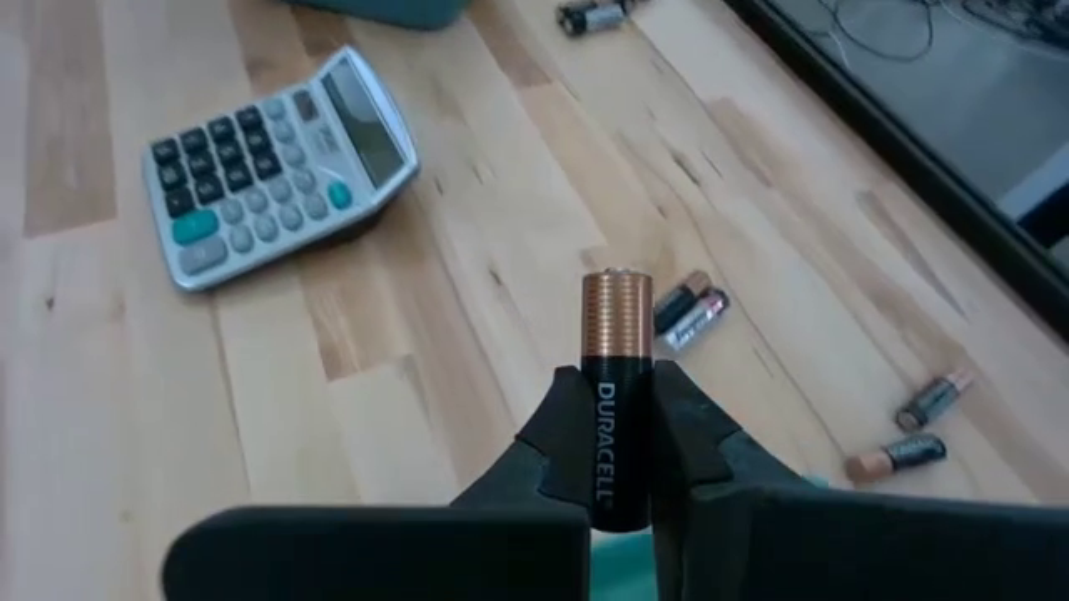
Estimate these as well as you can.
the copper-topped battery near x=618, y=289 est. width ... 1.3 centimeters
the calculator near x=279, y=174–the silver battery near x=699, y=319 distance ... 24.9 centimeters
